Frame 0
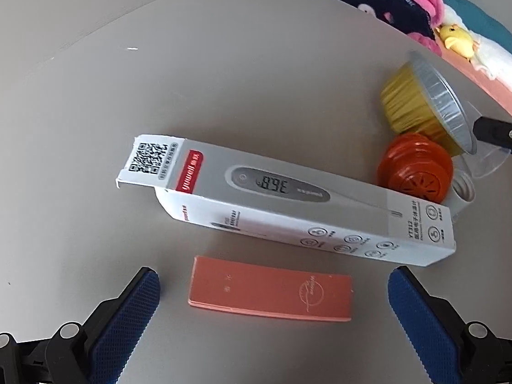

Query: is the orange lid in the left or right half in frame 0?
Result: Right
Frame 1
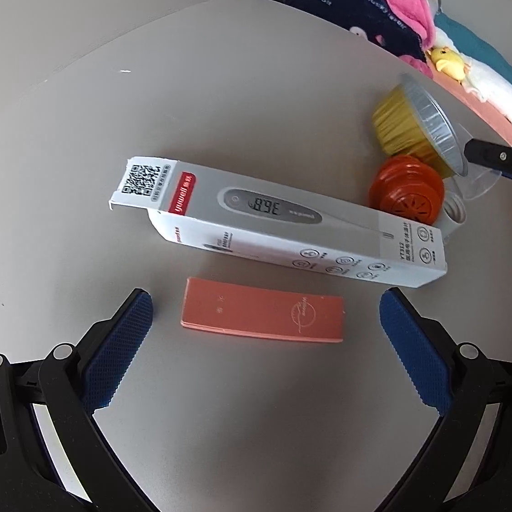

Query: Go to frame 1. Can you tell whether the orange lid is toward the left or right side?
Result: Right
